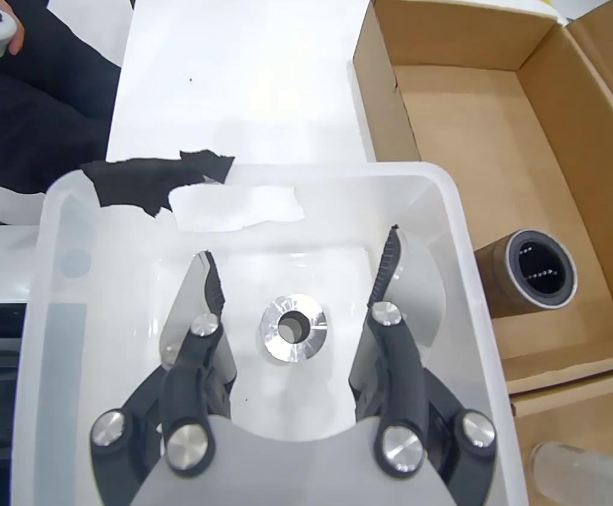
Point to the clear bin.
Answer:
(461,227)

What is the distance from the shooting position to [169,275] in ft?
0.697

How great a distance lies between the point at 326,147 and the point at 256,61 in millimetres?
125

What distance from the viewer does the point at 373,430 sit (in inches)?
2.40

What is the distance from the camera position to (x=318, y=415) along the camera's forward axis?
19.6 cm

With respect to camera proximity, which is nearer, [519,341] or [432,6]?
[519,341]

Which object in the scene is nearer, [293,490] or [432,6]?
[293,490]

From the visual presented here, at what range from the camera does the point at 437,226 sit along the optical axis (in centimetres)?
14.9

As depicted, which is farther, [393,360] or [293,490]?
[393,360]

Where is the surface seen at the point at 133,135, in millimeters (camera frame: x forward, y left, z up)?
(250, 154, 104)

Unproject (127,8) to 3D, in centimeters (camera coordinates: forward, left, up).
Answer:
(107.1, 71.4, 97.2)

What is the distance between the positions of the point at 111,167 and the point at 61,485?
0.446 ft

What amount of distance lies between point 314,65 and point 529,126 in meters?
0.242

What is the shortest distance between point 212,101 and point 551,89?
35.2cm

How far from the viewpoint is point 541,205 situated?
264mm

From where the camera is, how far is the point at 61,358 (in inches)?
4.68

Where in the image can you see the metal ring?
[293, 327]

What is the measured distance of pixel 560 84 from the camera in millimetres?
272

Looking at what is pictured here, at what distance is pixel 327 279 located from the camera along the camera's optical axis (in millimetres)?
224
